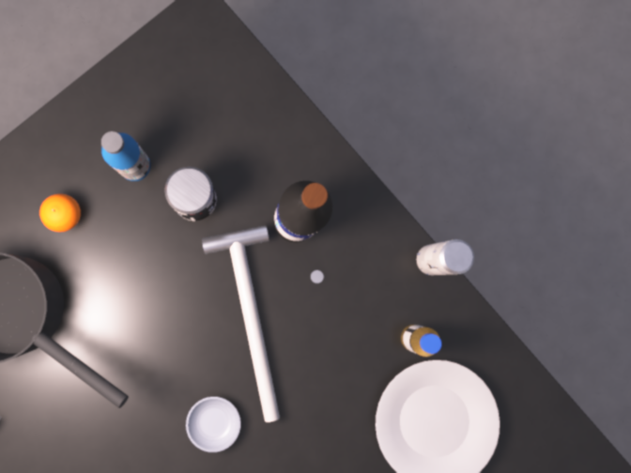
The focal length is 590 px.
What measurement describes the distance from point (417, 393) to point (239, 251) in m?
0.387

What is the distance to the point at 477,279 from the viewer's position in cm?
173.3

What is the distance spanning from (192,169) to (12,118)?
0.998 m

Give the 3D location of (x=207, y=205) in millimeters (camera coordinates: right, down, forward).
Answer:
(-168, -48, 916)

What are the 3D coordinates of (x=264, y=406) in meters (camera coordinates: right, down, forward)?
(-0.085, 0.281, 0.976)

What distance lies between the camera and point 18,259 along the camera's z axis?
87.9 cm

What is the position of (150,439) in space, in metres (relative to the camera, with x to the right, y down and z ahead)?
(-0.274, 0.338, 0.972)

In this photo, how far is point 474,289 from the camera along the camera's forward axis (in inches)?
41.51

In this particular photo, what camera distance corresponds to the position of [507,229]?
1.754 m

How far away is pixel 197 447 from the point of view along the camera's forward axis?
961mm

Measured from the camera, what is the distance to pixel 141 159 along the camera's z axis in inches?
36.23

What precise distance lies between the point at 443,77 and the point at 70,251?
1217 millimetres

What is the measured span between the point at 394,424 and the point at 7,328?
0.669 m

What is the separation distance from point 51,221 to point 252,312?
35.7cm

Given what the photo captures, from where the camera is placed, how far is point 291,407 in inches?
39.48

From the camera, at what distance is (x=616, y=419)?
1.746 m

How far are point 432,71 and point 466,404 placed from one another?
3.496ft

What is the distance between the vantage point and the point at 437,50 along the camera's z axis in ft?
5.816
